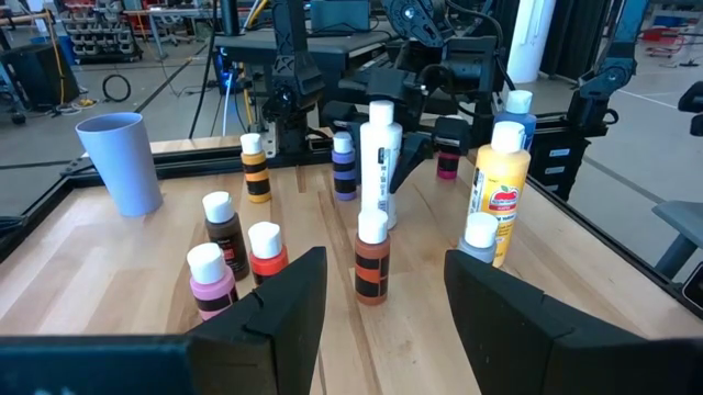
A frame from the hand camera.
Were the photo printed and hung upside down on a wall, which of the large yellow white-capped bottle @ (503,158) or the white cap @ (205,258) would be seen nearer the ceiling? the white cap
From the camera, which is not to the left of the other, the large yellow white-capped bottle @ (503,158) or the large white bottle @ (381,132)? the large yellow white-capped bottle
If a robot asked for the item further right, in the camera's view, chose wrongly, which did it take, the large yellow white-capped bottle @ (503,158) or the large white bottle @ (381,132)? the large white bottle
